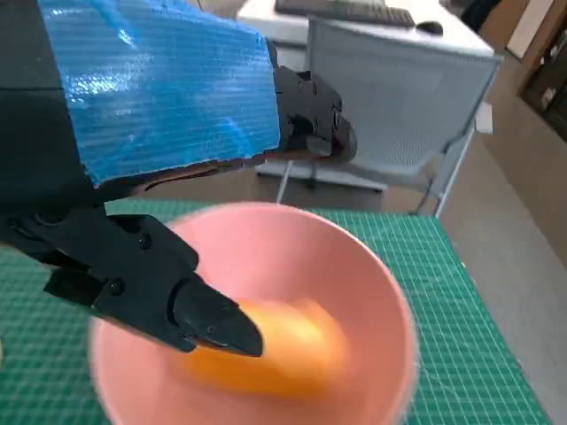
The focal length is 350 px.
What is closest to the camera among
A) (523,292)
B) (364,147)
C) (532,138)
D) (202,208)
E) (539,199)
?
(202,208)

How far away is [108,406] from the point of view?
164 millimetres

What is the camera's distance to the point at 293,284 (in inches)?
12.34

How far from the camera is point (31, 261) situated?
1.124ft

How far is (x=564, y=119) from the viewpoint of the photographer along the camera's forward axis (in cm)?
223.9

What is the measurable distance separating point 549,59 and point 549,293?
6.285 ft

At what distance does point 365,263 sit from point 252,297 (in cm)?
10.8

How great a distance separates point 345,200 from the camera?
151.1 cm

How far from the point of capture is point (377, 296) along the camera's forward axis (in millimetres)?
262

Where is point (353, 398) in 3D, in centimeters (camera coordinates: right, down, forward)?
(4.6, 12.0, 22.4)

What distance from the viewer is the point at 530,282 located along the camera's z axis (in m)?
1.34

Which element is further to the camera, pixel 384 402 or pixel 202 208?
pixel 202 208

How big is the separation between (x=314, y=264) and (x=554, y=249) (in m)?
1.67

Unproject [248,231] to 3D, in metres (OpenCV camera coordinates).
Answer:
(-0.029, 0.014, 0.300)

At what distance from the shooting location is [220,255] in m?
0.30

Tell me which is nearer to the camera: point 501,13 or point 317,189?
point 317,189

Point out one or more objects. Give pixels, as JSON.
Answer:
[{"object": "bread", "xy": [274, 349]}]

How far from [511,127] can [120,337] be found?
286.5cm
